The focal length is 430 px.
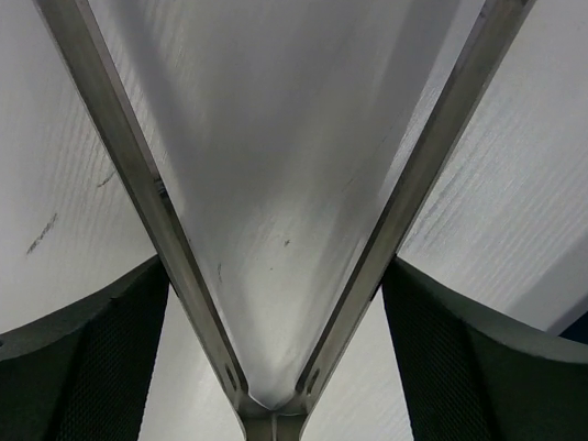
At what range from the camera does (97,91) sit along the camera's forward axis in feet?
0.41

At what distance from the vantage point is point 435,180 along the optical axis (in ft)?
0.46

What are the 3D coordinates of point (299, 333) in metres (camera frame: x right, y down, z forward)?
(0.002, 0.047, 0.178)

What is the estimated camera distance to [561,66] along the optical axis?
0.400ft

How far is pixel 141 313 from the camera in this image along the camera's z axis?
0.389ft

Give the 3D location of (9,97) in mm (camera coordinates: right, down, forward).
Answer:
(-85, -37, 126)

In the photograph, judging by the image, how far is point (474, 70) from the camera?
0.400ft

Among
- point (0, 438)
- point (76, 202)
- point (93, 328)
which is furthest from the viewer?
point (76, 202)

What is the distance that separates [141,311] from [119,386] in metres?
0.02

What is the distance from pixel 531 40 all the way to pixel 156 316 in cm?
13.5

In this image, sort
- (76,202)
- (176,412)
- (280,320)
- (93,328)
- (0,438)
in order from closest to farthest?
(0,438)
(93,328)
(76,202)
(280,320)
(176,412)

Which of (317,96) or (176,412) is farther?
(176,412)

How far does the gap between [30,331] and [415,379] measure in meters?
0.09

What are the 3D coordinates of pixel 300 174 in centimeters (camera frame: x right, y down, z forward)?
(0.2, -1.5, 14.0)

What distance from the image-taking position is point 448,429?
9.5 centimetres

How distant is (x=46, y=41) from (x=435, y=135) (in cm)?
11.6

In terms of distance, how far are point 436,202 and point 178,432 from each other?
6.70 inches

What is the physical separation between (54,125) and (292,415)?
0.16m

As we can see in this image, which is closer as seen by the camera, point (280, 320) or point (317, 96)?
point (317, 96)

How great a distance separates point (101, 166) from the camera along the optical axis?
13.8 centimetres

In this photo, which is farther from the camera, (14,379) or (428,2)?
(428,2)

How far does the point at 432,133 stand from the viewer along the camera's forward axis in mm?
131

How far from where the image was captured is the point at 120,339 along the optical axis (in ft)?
0.34
